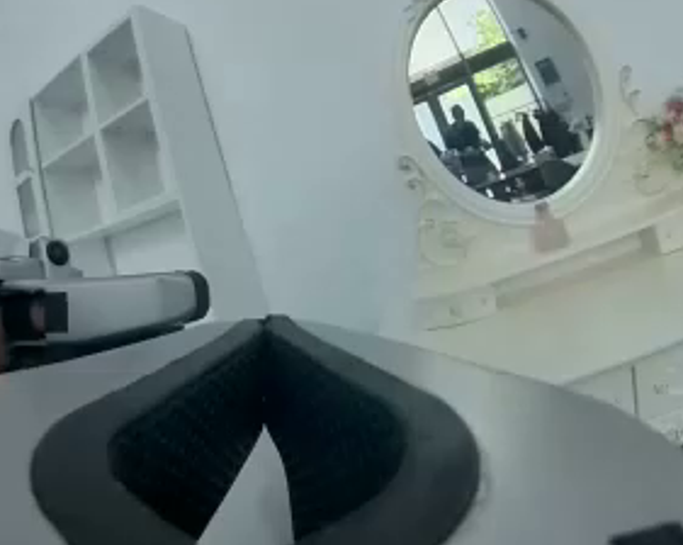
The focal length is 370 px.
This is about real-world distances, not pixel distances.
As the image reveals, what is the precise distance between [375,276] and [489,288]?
31.6cm

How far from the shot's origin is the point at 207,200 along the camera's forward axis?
101.8 centimetres

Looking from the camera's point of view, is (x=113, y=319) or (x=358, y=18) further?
(x=358, y=18)

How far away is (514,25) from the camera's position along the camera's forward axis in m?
0.786

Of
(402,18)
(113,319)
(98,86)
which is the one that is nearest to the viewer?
(113,319)

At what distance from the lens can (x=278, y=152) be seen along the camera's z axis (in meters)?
1.058

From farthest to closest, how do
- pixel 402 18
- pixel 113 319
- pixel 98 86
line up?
pixel 98 86, pixel 402 18, pixel 113 319

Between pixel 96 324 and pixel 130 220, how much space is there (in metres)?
1.077

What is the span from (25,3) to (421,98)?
7.689ft

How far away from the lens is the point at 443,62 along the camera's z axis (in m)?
0.863

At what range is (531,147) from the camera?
34.55 inches

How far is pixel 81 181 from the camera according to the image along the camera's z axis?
1217 mm

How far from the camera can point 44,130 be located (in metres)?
1.095

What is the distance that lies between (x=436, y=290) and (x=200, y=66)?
1.024 meters

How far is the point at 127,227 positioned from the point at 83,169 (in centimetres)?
32.2

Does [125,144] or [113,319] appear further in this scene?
[125,144]

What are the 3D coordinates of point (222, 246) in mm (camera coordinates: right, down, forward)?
(-342, -63, 1045)

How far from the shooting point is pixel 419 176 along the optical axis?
0.926 m

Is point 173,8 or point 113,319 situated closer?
point 113,319

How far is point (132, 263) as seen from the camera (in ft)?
4.197

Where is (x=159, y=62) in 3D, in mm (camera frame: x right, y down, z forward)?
(-546, -610, 884)

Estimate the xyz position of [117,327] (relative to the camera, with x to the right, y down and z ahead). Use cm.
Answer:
(-10.0, 3.1, 15.6)

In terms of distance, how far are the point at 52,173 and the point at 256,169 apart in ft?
2.812
